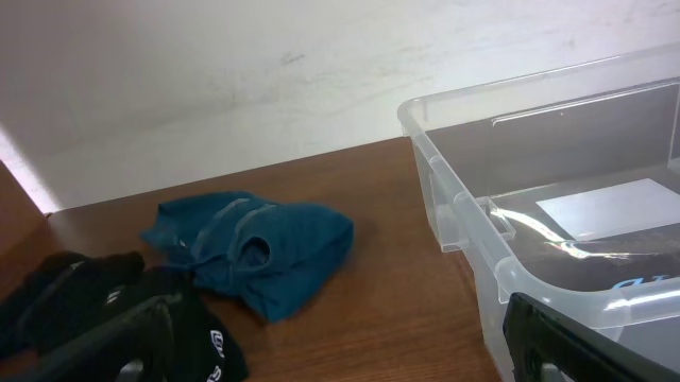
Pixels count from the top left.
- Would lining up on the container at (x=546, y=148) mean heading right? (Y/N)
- Y
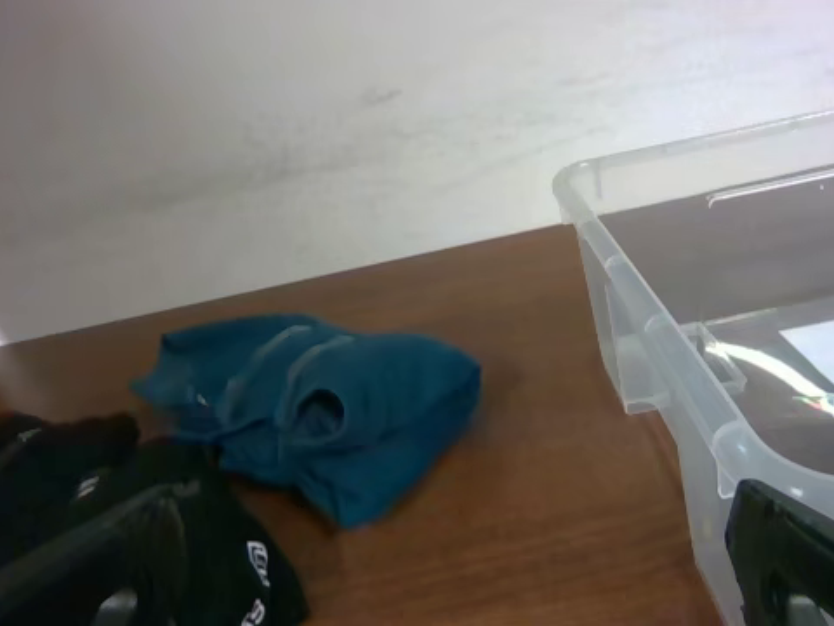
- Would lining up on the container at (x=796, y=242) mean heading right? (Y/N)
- Y
